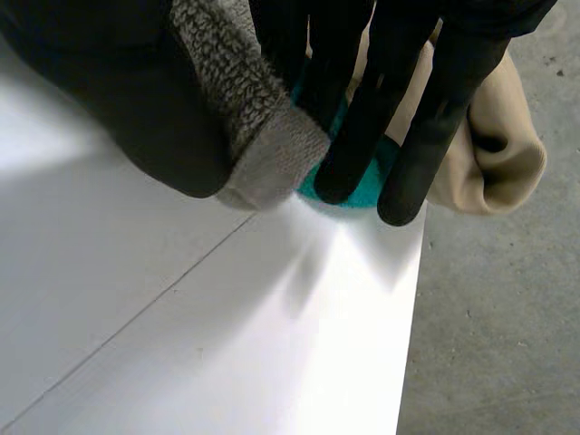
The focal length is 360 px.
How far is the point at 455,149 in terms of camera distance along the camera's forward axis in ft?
0.589

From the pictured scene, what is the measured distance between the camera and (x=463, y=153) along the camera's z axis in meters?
0.181
